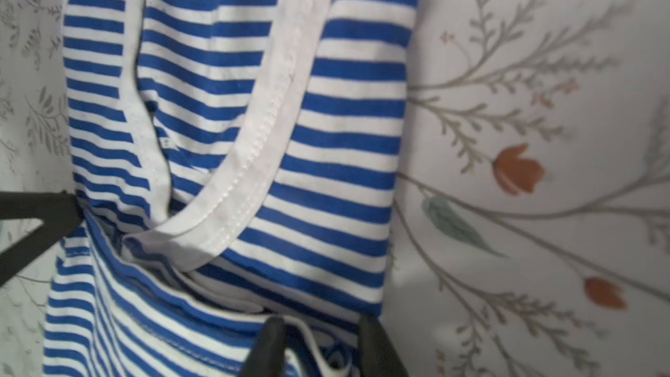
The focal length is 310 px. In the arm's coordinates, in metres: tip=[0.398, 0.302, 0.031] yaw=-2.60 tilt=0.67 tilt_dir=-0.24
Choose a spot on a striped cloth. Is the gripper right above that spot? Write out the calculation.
Striped cloth: pixel (339, 79)
Where the gripper would land: (320, 335)
Error right in the picture ≈ 0.007 m
Error up in the picture ≈ 0.072 m
Picture right, in the arm's axes = (cos(yaw), sin(yaw)) = (cos(-2.60), sin(-2.60)) = (-0.857, -0.516)
Picture up, in the arm's axes = (-sin(yaw), cos(yaw)) = (0.516, -0.857)
Move = error right * picture right + error up * picture up = 0.007 * (-0.857, -0.516) + 0.072 * (0.516, -0.857) = (0.031, -0.065) m
Target = tip + move = (0.398, 0.302) + (0.031, -0.065) = (0.429, 0.237) m
Distance to move = sqrt(0.031^2 + (-0.065)^2) = 0.072 m
Lined up (within 0.02 m)? 0.072 >= 0.02, so no
